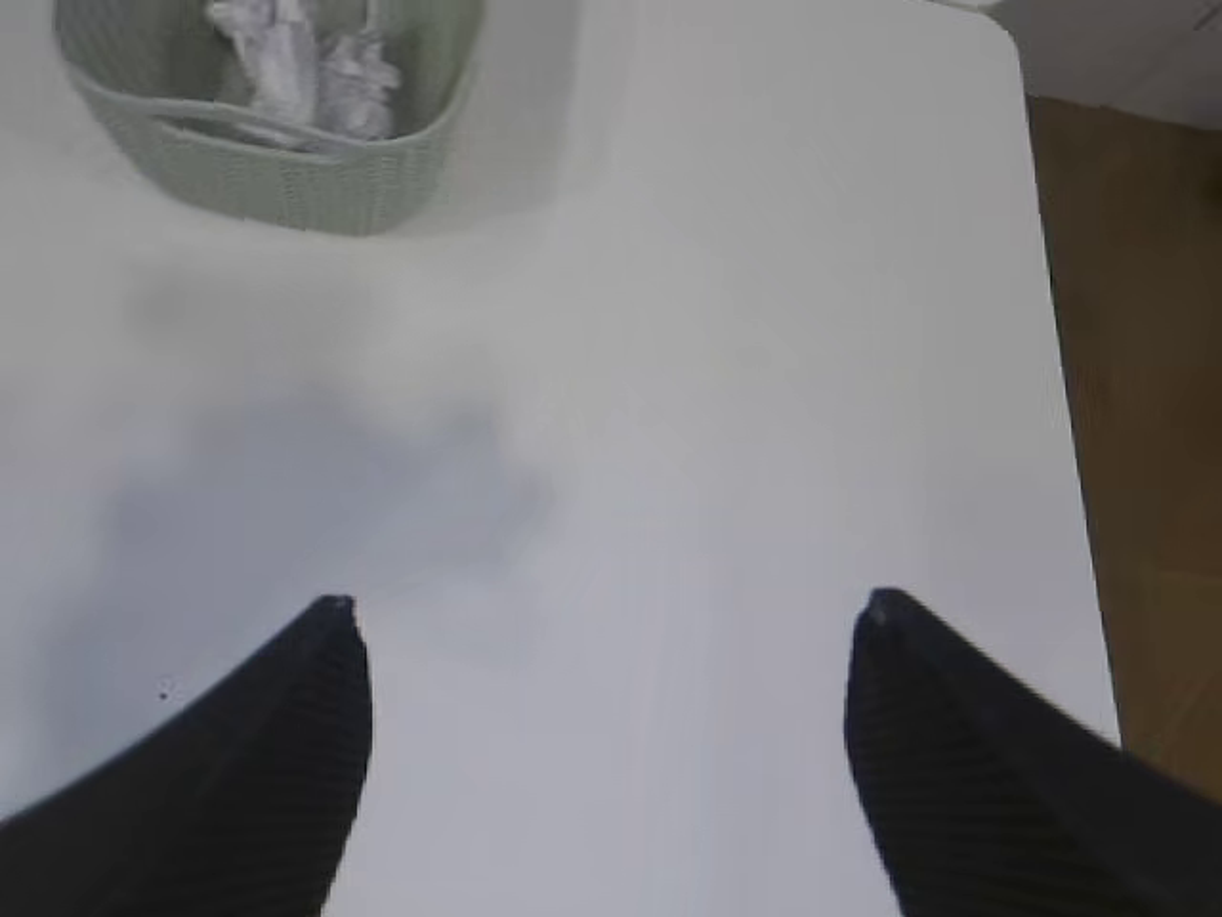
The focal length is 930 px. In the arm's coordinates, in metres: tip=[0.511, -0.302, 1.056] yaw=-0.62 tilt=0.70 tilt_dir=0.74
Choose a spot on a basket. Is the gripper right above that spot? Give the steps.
Basket: pixel (149, 65)
Spot straight below the gripper: (480, 655)
Offset right in the picture ~ -0.152 m
Offset up in the picture ~ 0.259 m
Picture right, in the arm's axes = (cos(yaw), sin(yaw)) = (cos(-0.62), sin(-0.62)) = (0.814, -0.581)
Picture up, in the arm's axes = (-sin(yaw), cos(yaw)) = (0.581, 0.814)
Move = offset right * picture right + offset up * picture up = -0.152 * (0.814, -0.581) + 0.259 * (0.581, 0.814) = (0.027, 0.299) m
Goal = tip + move = (0.511, -0.302) + (0.027, 0.299) = (0.538, -0.003) m
Length of the move = sqrt(0.027**2 + 0.299**2) = 0.300 m
Lined up (within 0.02 m)? 0.300 >= 0.02, so no
